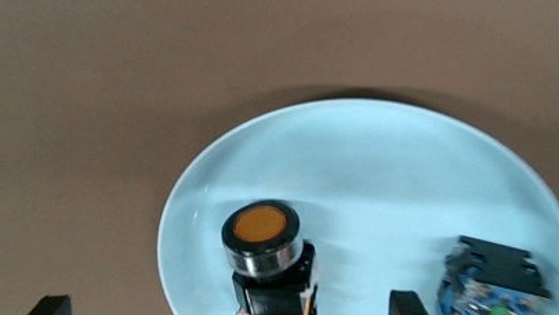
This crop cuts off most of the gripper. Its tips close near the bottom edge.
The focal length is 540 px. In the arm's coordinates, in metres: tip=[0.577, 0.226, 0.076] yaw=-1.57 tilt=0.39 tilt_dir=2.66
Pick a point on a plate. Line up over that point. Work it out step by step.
Plate: at (384, 178)
Going straight down, the gripper lands at: (279, 162)
Gap right in the image ≈ 0.046 m
Gap up in the image ≈ -0.004 m
Image right, in the arm's axes = (cos(yaw), sin(yaw)) = (cos(-1.57), sin(-1.57)) = (0.001, -1.000)
Image up, in the arm's axes = (-sin(yaw), cos(yaw)) = (1.000, 0.001)
Move = gap right × image right + gap up × image up = 0.046 × (0.001, -1.000) + (-0.004) × (1.000, 0.001) = (-0.004, -0.046) m
New position = tip + move = (0.577, 0.226) + (-0.004, -0.046) = (0.573, 0.180) m
Length of the move = √((-0.004)² + (-0.046)²) = 0.046 m
Lined up already (within 0.02 m)? 0.046 ≥ 0.02, so no
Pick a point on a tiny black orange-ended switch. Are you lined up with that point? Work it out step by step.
Tiny black orange-ended switch: at (271, 260)
Going straight down, the gripper lands at: (279, 162)
Gap right in the image ≈ 0.001 m
Gap up in the image ≈ -0.028 m
Image right, in the arm's axes = (cos(yaw), sin(yaw)) = (cos(-1.57), sin(-1.57)) = (0.001, -1.000)
Image up, in the arm's axes = (-sin(yaw), cos(yaw)) = (1.000, 0.001)
Move = gap right × image right + gap up × image up = 0.001 × (0.001, -1.000) + (-0.028) × (1.000, 0.001) = (-0.028, -0.001) m
New position = tip + move = (0.577, 0.226) + (-0.028, -0.001) = (0.549, 0.225) m
Length of the move = √((-0.028)² + (-0.001)²) = 0.028 m
Lined up (within 0.02 m)? 0.028 ≥ 0.02, so no
